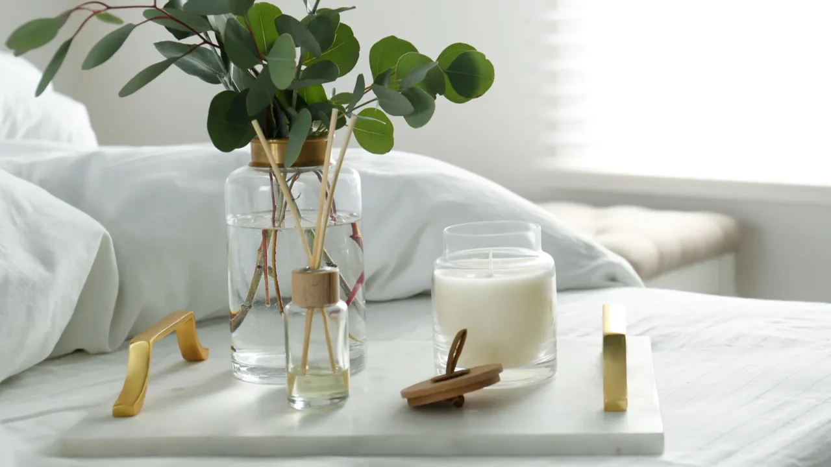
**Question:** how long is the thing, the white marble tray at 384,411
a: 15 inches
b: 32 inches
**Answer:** a: 15 inches

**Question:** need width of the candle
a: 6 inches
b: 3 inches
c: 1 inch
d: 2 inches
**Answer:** b: 3 inches

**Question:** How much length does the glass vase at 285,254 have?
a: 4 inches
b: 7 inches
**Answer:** b: 7 inches

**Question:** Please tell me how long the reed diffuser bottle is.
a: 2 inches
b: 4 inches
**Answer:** b: 4 inches

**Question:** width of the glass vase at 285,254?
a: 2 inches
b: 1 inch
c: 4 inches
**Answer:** c: 4 inches

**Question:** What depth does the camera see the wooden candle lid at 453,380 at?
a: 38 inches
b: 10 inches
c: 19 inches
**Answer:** a: 38 inches

